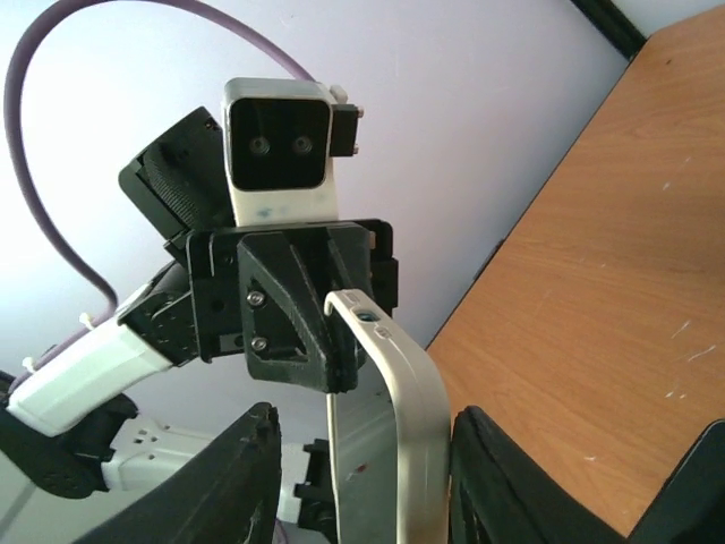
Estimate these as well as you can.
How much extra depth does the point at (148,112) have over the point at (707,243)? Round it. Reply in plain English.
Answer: Depth-wise, the point at (148,112) exceeds the point at (707,243) by 23 cm.
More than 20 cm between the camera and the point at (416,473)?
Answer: no
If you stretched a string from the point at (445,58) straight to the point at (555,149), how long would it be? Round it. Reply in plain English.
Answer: The distance separating the point at (445,58) and the point at (555,149) is roughly 25 cm.
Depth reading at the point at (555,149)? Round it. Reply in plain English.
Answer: In this image, the depth of the point at (555,149) is roughly 77 cm.
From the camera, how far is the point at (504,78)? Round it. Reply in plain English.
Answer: Along the camera's viewing axis, the point at (504,78) is 73 cm out.
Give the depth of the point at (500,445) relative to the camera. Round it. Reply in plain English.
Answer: The scene depth at the point at (500,445) is 7 cm.
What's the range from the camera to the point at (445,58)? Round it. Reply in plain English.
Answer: The z-distance from the camera to the point at (445,58) is 70 cm.
